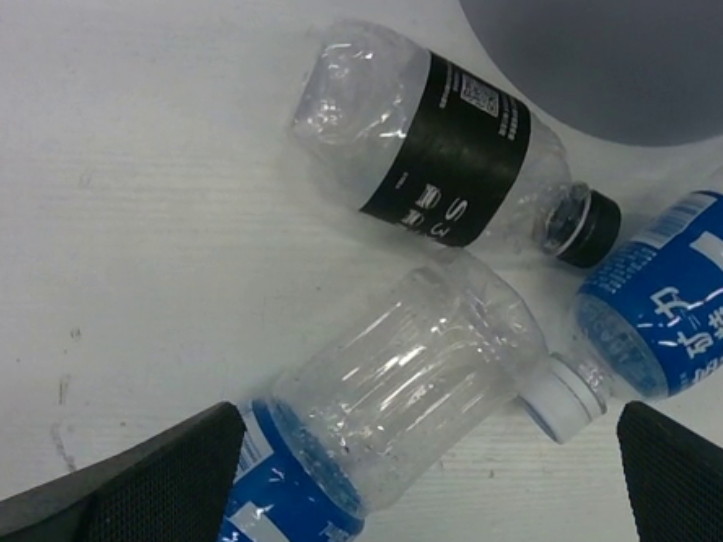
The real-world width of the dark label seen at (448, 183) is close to 4.1 cm.
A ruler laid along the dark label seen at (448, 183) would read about 5.8 cm.
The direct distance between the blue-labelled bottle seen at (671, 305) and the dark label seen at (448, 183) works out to 9.5 cm.
